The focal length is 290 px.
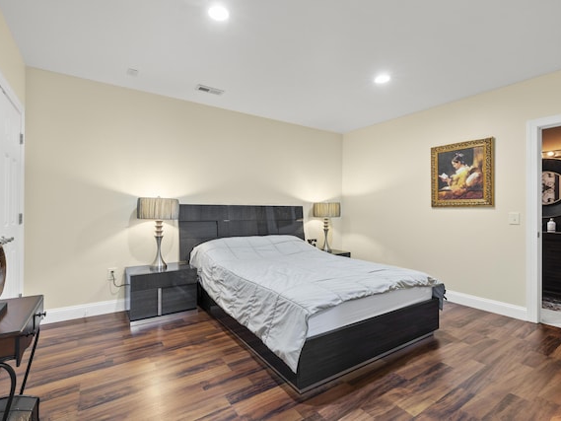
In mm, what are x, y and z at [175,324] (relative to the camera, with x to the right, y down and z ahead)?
(-1065, 1162, 2958)

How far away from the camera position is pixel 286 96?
3.58 meters

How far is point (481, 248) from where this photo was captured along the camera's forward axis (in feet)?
11.6

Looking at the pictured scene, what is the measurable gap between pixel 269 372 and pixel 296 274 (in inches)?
31.2

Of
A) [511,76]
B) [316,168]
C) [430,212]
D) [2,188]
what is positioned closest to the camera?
[2,188]

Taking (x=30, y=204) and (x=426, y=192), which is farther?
(x=426, y=192)

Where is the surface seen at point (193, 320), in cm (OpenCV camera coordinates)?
(-92, 116, 307)

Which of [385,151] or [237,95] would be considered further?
[385,151]

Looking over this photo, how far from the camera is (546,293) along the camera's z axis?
408 cm

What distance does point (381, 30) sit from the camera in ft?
7.57

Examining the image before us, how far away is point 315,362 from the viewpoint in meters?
1.89

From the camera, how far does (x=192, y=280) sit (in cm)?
320

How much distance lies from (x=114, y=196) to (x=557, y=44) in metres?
4.41

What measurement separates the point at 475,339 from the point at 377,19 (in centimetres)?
282

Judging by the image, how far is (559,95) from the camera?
301cm

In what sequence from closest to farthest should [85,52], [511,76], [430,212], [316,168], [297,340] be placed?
[297,340] < [85,52] < [511,76] < [430,212] < [316,168]

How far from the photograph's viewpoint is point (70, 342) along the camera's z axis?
2.50m

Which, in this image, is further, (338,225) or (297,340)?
(338,225)

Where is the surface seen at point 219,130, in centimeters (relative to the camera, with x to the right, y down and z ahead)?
(-83, -108, 396)

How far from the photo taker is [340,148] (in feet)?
17.3

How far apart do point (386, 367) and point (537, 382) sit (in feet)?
3.21

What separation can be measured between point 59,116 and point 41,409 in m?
2.64

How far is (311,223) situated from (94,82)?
11.3 ft
